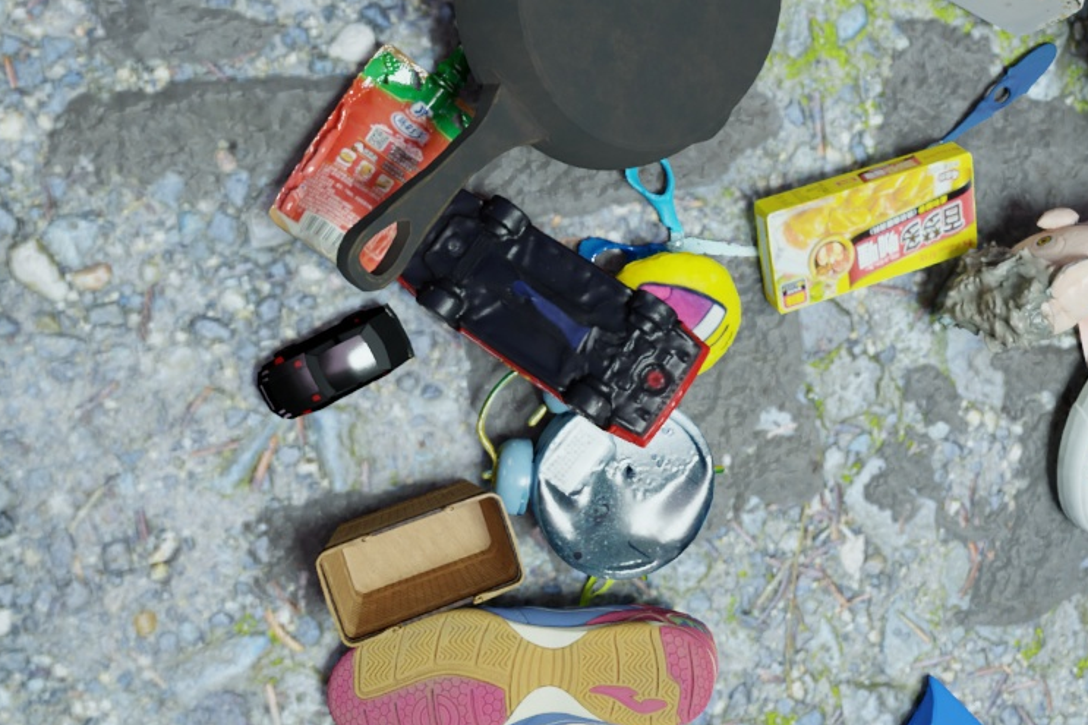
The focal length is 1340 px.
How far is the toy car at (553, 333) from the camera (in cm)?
80.7
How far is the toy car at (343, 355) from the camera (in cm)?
80.5
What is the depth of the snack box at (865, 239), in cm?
89.7
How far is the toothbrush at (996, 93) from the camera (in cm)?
93.1
